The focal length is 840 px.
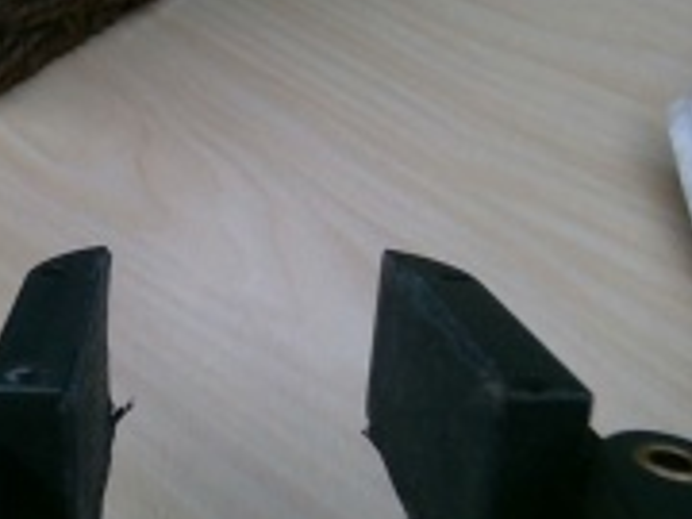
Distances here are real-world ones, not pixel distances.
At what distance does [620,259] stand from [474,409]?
13.7 centimetres

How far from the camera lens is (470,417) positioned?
7.8cm

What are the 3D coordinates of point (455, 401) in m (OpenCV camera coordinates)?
(0.010, 0.013, 0.081)

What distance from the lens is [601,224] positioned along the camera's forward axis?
0.21 meters

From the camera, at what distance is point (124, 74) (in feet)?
0.72

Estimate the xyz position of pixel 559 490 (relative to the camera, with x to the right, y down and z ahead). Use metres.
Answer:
(0.017, 0.020, 0.077)

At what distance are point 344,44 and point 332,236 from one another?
2.70 inches

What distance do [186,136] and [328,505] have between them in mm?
99

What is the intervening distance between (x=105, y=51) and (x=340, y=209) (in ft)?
0.27

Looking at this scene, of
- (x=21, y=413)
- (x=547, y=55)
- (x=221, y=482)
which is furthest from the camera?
(x=547, y=55)

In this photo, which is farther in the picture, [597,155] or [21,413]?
[597,155]

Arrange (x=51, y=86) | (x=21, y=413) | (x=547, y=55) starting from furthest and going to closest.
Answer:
(x=547, y=55) → (x=51, y=86) → (x=21, y=413)

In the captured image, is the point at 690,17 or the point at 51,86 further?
the point at 690,17

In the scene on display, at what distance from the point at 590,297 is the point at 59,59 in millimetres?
146

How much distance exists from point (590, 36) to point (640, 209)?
0.06m

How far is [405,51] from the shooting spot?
0.24 metres

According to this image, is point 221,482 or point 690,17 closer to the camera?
point 221,482

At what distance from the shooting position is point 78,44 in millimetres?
224

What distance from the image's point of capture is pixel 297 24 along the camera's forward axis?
0.791ft

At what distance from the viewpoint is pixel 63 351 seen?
0.237ft

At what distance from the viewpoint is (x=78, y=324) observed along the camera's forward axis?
0.08 metres

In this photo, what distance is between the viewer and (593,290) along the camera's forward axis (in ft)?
0.65

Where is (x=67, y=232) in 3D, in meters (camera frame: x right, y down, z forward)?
(-0.065, -0.006, 0.186)
